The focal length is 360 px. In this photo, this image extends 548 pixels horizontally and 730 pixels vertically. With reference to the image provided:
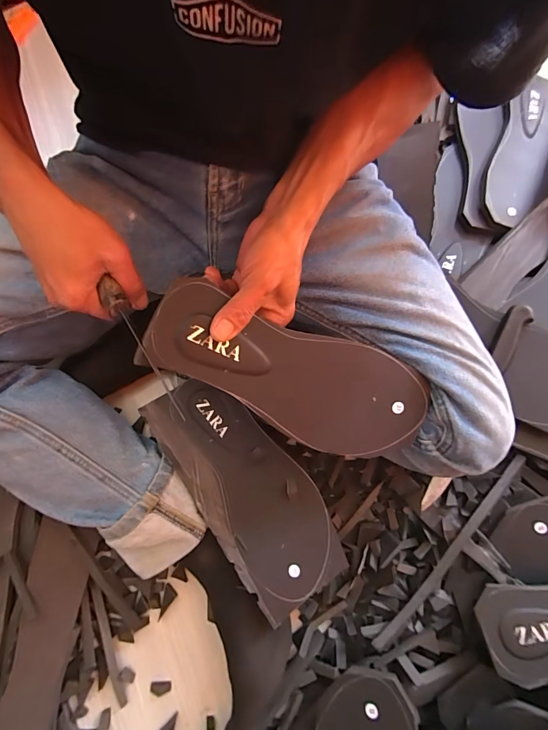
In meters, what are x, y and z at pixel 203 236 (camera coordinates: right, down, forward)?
(-0.072, -0.132, 0.369)

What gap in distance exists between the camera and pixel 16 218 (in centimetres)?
26.0

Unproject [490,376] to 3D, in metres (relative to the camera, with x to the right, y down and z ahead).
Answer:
(0.196, 0.011, 0.325)

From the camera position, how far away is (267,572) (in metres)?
0.361

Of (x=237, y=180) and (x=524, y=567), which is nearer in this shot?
(x=237, y=180)

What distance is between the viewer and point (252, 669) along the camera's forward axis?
1.167 feet

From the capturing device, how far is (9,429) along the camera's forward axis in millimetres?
330

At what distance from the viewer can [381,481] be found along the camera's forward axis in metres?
0.418

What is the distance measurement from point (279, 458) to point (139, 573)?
0.192m

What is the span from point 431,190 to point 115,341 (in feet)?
1.533

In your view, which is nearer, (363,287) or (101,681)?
(363,287)

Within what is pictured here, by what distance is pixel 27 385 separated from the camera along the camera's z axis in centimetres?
35.5

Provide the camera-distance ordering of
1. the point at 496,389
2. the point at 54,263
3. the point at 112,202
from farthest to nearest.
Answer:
the point at 112,202 > the point at 496,389 > the point at 54,263

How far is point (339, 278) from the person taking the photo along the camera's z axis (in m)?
0.359

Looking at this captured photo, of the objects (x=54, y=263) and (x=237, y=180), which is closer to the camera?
(x=54, y=263)

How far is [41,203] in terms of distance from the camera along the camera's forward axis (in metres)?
0.258

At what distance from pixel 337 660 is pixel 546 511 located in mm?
273

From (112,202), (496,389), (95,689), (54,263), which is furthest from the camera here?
(95,689)

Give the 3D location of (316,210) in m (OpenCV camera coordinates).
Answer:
(0.035, -0.128, 0.298)

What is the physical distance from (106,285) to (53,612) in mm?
348

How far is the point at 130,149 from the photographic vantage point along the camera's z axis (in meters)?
0.349

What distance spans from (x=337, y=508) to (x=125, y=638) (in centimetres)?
27.5

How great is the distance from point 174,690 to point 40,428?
33.2 cm
